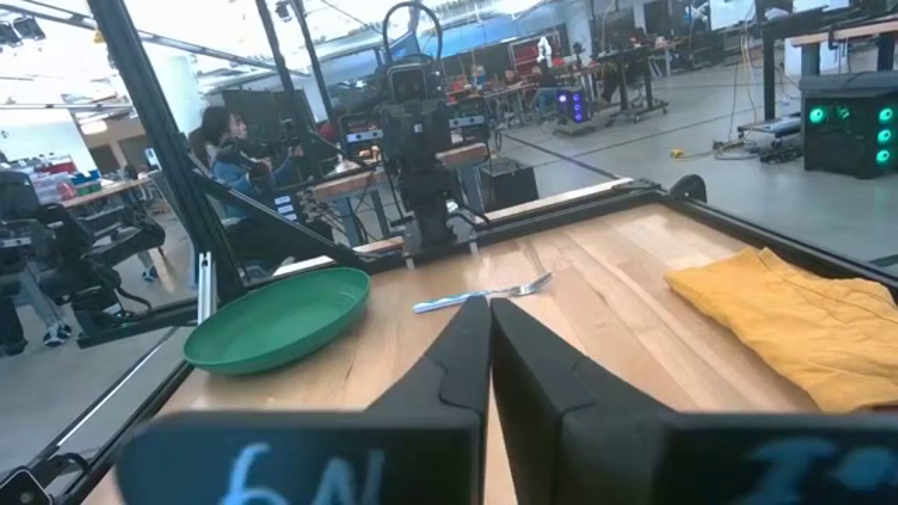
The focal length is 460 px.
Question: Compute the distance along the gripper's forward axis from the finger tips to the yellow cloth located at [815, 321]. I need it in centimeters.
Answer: The yellow cloth located at [815, 321]: 22.1 cm.

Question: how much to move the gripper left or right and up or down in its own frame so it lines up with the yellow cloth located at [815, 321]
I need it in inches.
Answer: The gripper should go 11.1 in right and 4.8 in down.

